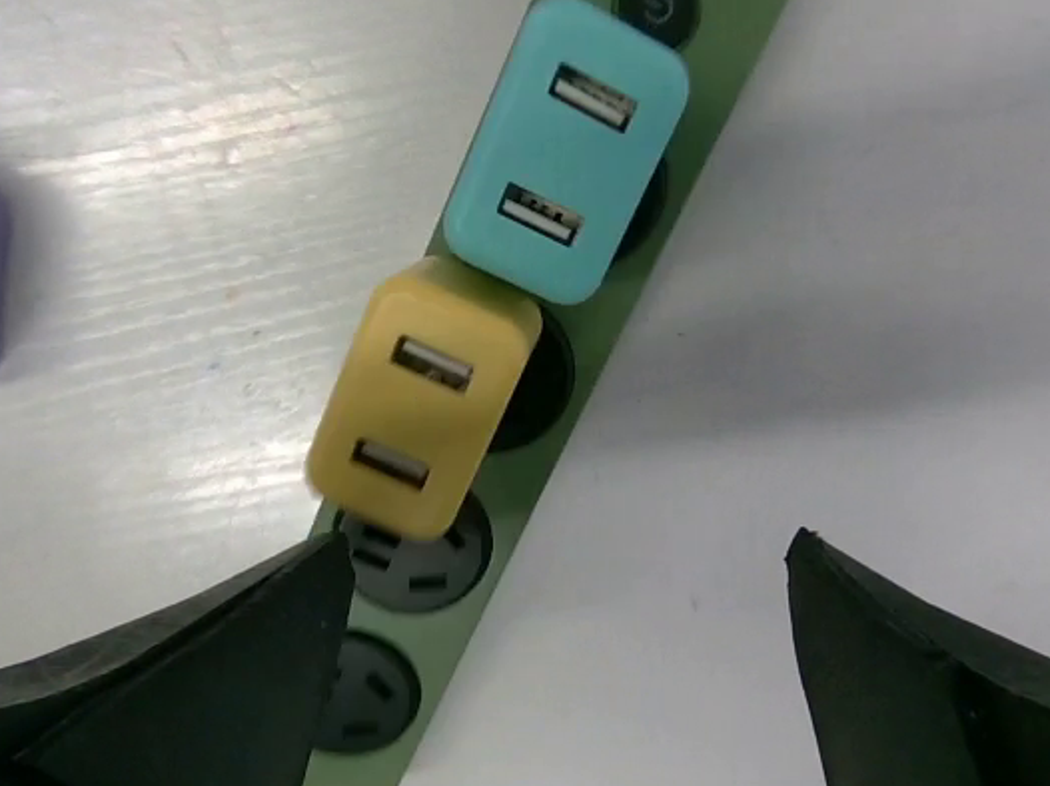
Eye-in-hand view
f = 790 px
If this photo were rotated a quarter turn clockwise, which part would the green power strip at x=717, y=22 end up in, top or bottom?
bottom
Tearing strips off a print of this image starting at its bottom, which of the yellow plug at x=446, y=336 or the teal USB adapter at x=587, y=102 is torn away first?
the yellow plug
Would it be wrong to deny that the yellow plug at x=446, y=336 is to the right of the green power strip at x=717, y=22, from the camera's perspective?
no
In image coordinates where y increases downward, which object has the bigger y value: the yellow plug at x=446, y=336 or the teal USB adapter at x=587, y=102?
the yellow plug
